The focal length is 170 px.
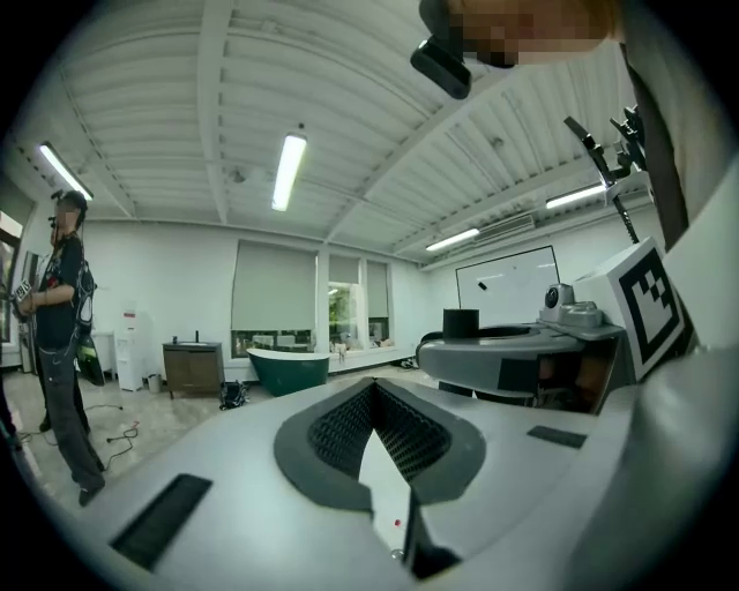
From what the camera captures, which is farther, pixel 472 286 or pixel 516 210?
pixel 516 210

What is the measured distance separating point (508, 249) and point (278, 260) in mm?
4971

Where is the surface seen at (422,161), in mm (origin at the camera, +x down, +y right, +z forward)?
(-1573, 585, 1741)

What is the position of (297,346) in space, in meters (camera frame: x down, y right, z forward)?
(1.036, -1.454, 3.148)

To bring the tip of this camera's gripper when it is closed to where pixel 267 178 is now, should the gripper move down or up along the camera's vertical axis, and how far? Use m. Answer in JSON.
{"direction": "up", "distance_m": 1.380}

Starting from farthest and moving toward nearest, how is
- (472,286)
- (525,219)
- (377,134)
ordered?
1. (525,219)
2. (472,286)
3. (377,134)

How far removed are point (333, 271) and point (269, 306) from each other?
4.765 ft

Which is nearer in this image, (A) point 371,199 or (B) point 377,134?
(B) point 377,134

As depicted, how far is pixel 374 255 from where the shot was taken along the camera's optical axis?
4265mm

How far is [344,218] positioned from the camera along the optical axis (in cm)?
266.6

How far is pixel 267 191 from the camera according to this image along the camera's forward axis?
2.035 meters

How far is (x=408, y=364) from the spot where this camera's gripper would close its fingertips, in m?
3.884

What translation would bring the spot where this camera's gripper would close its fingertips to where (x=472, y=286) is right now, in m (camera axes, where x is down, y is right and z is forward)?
(-0.136, 1.254, 1.918)

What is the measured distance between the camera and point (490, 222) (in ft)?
9.858

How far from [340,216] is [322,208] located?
1.060 feet

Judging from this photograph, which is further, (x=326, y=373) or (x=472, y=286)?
(x=326, y=373)

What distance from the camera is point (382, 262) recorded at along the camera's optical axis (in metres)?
4.378

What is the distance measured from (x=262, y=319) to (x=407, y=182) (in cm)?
320.6

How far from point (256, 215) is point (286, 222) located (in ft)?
1.784

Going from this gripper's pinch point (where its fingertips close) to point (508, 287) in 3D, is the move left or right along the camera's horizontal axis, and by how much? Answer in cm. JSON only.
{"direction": "right", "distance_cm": 151.7}

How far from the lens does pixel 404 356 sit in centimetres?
432.2

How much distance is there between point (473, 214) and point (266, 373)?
4.026m

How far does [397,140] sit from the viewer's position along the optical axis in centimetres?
147.2

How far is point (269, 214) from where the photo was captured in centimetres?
257.3

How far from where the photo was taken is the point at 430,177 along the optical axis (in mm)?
2009

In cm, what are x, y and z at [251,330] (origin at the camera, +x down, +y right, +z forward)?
(65.6, -212.7, 267.2)

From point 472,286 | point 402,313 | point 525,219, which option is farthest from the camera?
point 402,313
